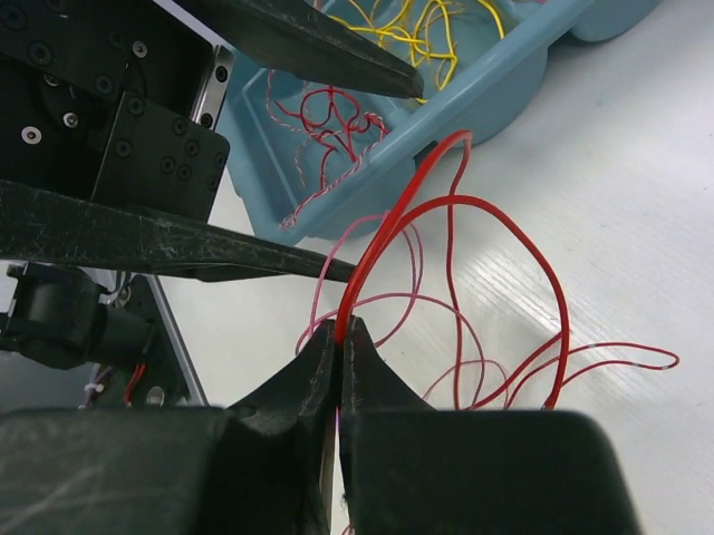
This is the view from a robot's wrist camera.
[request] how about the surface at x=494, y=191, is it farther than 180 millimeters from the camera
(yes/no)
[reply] Yes.
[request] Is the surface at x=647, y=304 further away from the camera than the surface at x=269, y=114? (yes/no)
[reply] No.
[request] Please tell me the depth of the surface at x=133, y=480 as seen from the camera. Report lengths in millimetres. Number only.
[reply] 31
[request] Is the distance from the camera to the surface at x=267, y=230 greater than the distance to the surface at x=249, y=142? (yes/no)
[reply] No.
